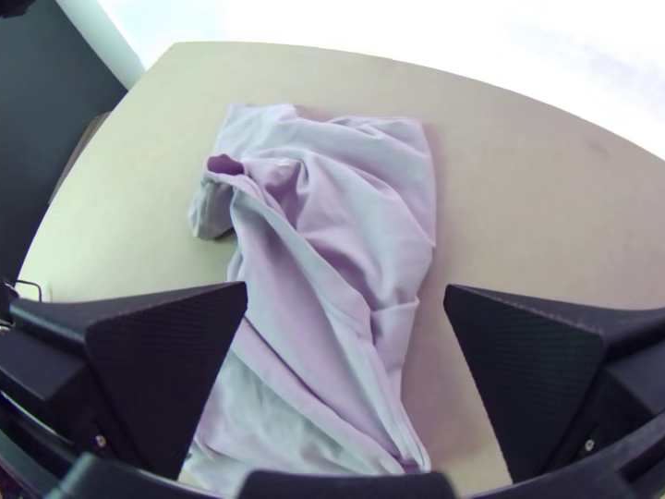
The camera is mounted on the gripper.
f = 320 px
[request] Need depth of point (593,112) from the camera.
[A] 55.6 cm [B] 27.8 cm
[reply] B
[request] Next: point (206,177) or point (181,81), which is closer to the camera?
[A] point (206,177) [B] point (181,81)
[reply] A
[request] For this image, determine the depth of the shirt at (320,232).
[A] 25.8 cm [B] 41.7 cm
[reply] A
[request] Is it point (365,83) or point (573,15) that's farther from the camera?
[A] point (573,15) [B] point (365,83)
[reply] B
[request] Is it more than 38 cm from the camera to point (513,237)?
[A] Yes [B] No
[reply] B
